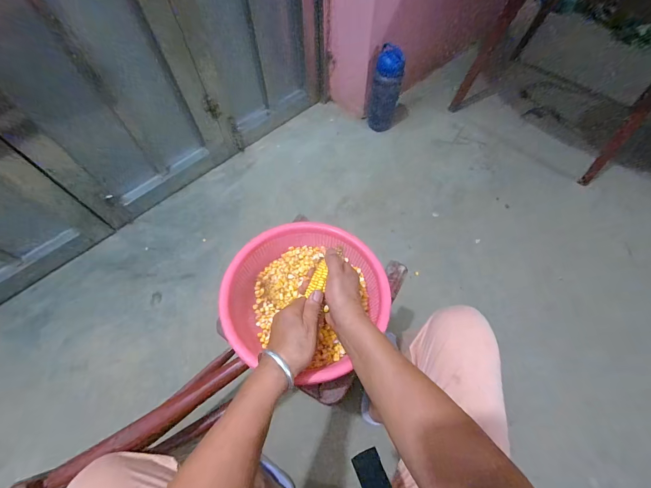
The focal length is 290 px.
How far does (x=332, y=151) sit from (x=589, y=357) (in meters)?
1.204

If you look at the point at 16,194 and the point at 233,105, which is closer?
the point at 16,194

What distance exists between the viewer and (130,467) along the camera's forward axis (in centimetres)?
43.5

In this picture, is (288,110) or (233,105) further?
(288,110)

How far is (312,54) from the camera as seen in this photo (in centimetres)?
120.2

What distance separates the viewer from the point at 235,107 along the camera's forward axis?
1.106 meters

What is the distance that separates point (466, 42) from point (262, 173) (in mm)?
980

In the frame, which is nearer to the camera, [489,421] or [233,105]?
[489,421]

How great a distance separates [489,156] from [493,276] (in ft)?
1.761

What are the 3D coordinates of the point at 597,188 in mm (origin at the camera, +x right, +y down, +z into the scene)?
(1020, -207, 1101)

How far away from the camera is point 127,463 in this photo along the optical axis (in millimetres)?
438

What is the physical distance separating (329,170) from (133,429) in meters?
0.993

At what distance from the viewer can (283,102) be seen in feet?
4.177

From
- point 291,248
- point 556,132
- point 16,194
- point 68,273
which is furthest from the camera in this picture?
point 556,132

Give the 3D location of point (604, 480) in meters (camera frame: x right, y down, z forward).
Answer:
(0.715, 0.609, 0.754)

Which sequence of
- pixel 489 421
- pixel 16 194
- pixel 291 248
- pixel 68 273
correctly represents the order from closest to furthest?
pixel 489 421, pixel 291 248, pixel 16 194, pixel 68 273

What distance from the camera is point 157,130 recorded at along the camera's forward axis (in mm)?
1002

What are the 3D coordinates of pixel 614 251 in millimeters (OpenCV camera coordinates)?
(1004, 26, 1021)

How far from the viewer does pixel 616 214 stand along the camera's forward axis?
1.061 meters

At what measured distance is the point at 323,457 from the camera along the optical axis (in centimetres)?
76.1

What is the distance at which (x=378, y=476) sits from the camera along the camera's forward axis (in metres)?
0.320

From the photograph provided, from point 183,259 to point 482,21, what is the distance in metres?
1.409

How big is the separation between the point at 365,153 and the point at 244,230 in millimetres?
581
